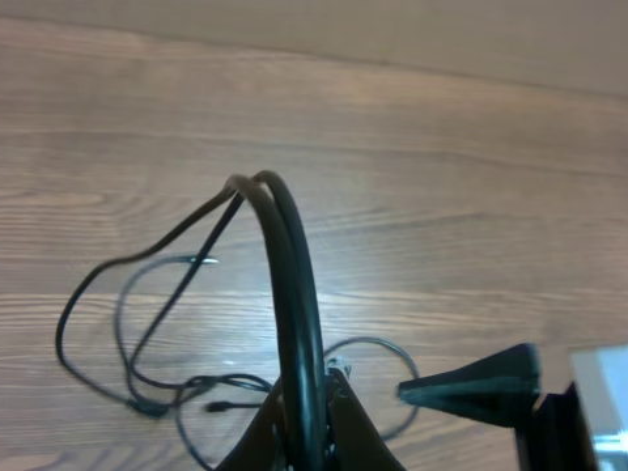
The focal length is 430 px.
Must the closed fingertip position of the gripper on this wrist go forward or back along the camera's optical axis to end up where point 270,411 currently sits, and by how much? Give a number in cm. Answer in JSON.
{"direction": "back", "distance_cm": 2.5}

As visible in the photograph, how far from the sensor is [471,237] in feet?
2.05

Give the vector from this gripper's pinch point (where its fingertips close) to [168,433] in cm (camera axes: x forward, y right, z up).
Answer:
(35.9, -15.6, -17.9)

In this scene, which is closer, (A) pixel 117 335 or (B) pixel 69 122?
(A) pixel 117 335

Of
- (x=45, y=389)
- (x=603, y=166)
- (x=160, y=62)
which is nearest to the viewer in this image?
(x=45, y=389)

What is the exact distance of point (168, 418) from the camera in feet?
1.50

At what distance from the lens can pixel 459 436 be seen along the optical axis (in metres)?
0.53

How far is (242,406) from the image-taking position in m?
0.48

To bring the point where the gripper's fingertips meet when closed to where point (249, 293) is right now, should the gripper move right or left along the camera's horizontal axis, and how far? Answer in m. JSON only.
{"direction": "left", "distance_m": 0.079}

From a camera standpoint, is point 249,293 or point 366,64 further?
point 366,64

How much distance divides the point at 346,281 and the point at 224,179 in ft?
0.69

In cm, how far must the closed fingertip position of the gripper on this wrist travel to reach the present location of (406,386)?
17.1

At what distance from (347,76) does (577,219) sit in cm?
43.8

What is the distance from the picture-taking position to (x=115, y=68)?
580 mm

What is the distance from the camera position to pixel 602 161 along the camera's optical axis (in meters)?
0.74

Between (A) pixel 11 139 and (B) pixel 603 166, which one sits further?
(B) pixel 603 166

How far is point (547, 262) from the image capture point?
640 millimetres

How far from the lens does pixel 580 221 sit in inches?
26.82

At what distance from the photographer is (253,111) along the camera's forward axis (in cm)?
60.8

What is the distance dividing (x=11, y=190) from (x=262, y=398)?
381 millimetres

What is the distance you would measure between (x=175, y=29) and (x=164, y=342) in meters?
0.43

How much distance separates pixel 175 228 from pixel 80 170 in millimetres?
137

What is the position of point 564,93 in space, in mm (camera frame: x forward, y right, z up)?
(772, 461, 261)

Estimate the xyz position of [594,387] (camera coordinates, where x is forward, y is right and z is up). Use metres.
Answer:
(0.152, 0.102, -0.056)

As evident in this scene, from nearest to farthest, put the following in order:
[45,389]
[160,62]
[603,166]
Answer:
[45,389] < [160,62] < [603,166]

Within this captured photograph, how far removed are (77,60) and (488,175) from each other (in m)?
0.62

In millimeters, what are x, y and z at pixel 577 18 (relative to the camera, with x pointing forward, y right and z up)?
(625, 394, 323)
